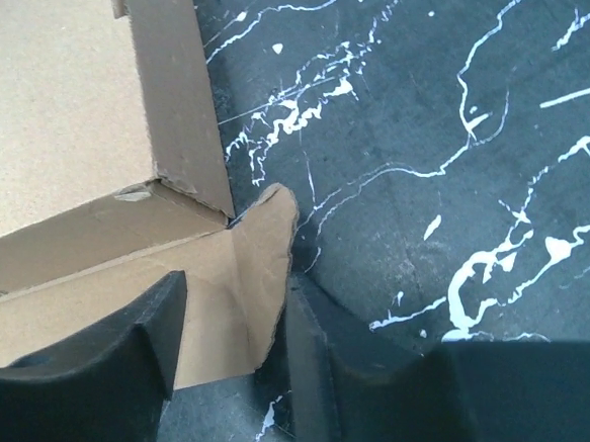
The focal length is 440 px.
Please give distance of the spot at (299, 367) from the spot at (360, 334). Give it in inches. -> about 0.7 inches
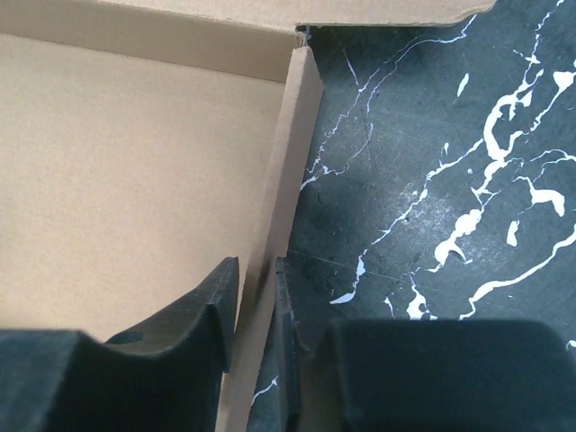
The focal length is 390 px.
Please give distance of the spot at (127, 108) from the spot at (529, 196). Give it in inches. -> about 7.7 inches
